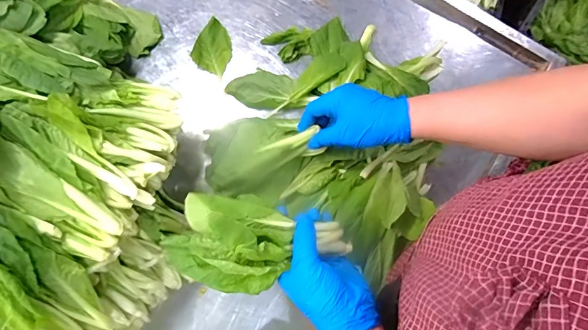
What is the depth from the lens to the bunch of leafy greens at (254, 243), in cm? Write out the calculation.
Opposite edges: (185, 199), (350, 251)
Actual size parallel to the image plane ≈ 18.1 cm
Size in pixels = sqrt((350 - 185)^2 + (251 - 199)^2) = 173 px
Focal length ≈ 380 px
Distance = focal length * actual size / size in pixels = 380 * 18.1 / 173 = 39.8 cm
